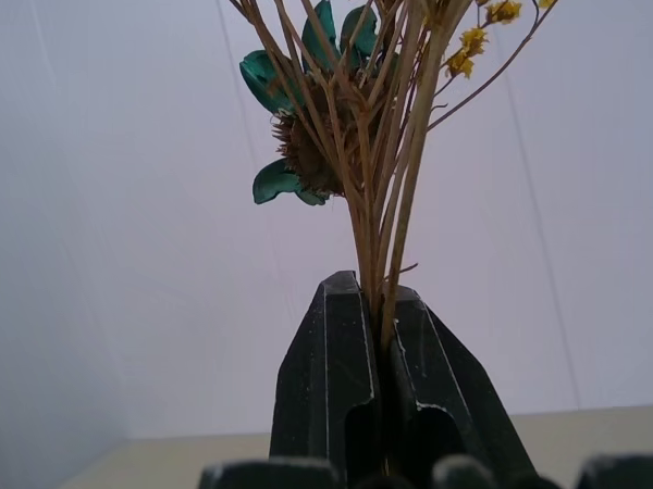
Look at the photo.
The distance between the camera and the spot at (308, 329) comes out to 7.4 cm.
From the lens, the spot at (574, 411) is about 55.3 cm away.
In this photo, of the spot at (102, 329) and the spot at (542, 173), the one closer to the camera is the spot at (542, 173).
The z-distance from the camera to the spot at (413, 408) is 6.1 cm.
